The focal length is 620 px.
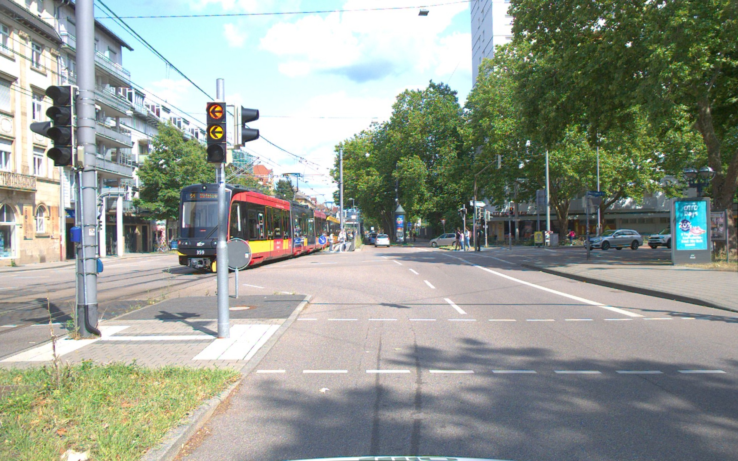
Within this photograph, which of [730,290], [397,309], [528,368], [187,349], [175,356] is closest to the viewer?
[528,368]

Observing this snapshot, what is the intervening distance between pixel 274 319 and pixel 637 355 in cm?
573

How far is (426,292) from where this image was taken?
1585cm

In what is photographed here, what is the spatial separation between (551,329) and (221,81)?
19.9 ft

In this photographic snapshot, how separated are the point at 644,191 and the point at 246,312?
72.8 meters

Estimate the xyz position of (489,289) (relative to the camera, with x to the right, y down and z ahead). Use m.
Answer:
(3.12, 1.63, 16.83)

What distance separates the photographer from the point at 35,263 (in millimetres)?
41827

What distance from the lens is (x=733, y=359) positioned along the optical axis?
24.3 feet

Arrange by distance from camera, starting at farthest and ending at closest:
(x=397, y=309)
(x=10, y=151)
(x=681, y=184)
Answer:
(x=681, y=184) → (x=10, y=151) → (x=397, y=309)

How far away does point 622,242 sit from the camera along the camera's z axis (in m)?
45.5

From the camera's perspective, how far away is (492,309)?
39.8 ft

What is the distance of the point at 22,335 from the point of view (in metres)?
9.21

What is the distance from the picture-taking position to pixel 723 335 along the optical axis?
895 cm

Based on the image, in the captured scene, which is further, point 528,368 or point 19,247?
point 19,247

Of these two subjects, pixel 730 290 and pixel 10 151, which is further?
pixel 10 151

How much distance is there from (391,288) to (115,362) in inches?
440

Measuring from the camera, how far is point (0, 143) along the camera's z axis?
3858cm

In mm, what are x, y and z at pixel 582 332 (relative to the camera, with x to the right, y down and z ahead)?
(3144, 1529, 9398)

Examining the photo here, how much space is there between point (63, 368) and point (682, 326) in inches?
347

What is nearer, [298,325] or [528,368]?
[528,368]

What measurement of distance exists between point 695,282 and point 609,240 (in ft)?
98.5

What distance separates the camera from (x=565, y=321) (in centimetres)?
1052

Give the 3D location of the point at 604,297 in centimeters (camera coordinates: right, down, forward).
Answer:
(536, 158, 1452)
